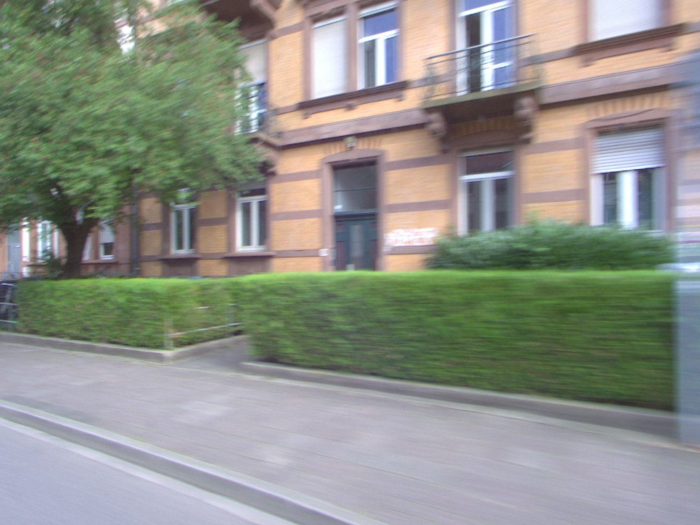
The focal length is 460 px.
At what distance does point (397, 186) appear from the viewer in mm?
10906

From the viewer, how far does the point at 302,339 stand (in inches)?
222

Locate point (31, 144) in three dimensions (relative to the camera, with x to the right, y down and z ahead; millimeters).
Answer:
(-5028, -1800, 7022)

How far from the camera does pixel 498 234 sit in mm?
9411

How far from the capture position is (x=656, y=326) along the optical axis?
399 cm

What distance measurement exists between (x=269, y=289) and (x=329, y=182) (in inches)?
248

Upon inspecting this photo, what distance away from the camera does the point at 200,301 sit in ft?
24.8

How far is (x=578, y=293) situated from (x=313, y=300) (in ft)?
9.04

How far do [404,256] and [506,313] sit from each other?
6317 mm

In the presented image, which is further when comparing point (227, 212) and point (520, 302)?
point (227, 212)

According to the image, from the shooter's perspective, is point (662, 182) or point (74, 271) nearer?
point (662, 182)

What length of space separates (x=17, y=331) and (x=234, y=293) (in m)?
5.34

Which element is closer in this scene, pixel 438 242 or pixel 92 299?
pixel 92 299

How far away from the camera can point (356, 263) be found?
13.3 metres

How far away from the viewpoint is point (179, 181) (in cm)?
822

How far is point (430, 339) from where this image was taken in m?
4.86

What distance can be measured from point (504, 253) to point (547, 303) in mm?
4055

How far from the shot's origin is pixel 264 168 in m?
12.4

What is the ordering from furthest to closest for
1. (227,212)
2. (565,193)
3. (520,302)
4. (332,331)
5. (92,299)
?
(227,212) > (565,193) > (92,299) > (332,331) > (520,302)

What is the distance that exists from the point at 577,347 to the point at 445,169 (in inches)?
266

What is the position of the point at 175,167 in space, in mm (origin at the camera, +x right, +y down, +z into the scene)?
(-2832, -1471, 7333)

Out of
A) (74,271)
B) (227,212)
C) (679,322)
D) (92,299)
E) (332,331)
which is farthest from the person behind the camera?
(227,212)

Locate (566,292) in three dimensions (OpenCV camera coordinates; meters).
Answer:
(1.96, 0.26, 4.33)
